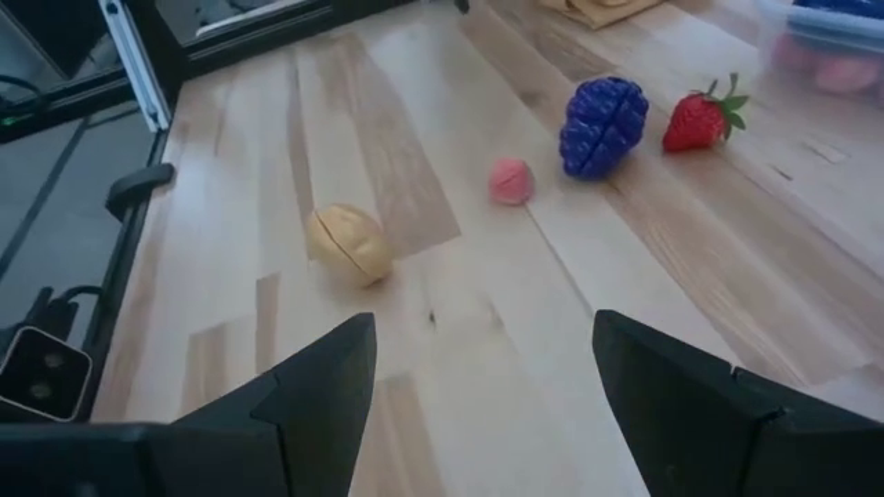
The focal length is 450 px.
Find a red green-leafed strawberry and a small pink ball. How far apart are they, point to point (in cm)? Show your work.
Red green-leafed strawberry: pixel (705, 122), depth ≈ 26.6 cm
Small pink ball: pixel (511, 180), depth ≈ 27.5 cm
Difference across the image ≈ 12.0 cm
Depth difference = 27.5 - 26.6 = 0.9 cm
Distance = sqrt(difference across the image^2 + depth difference^2) = sqrt(12.0^2 + 0.9^2) = 12.0 cm
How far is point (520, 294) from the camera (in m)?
0.240
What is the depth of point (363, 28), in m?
0.529
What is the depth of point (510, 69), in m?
0.394
